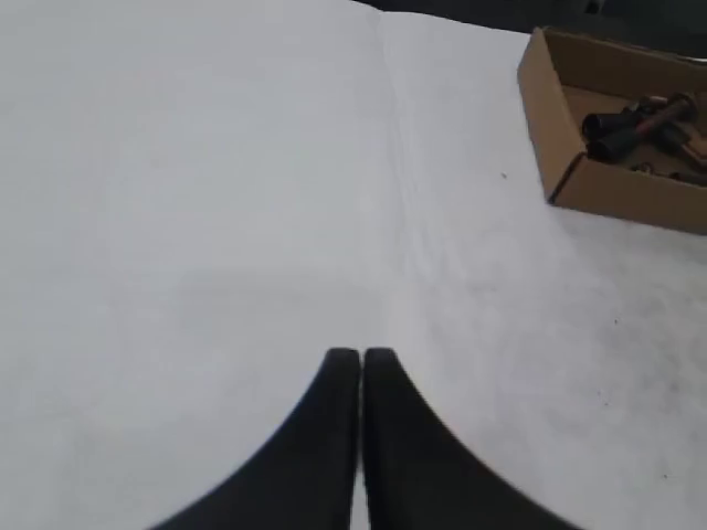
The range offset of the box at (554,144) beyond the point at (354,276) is 2.8 in.
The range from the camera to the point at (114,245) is 10.1 in.
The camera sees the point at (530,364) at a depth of 10.0 in.
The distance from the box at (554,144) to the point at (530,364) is 6.0 in.
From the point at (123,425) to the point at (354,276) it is 4.7 in.
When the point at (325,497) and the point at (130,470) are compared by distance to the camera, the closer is the point at (325,497).
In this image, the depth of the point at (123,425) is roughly 8.0 in.
